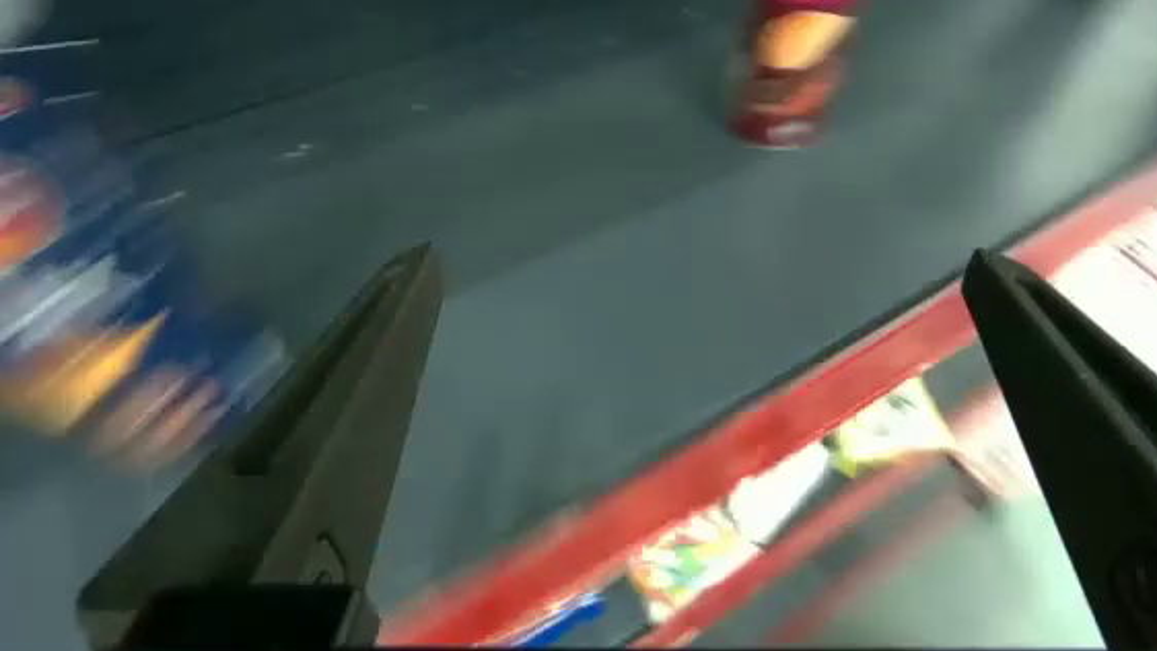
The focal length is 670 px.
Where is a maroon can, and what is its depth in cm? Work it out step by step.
Pixel: (789, 79)
Opposite edges: (757, 13), (846, 38)
Span in pixels = sqrt((846 - 757)^2 + (38 - 13)^2) = 92 px
Actual span ≈ 5.4 cm
Depth = focal length * actual span / span in pixels = 670 * 5.4 / 92 = 39.3 cm
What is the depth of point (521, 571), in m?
0.29
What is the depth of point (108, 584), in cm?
6.4
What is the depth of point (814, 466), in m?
0.73
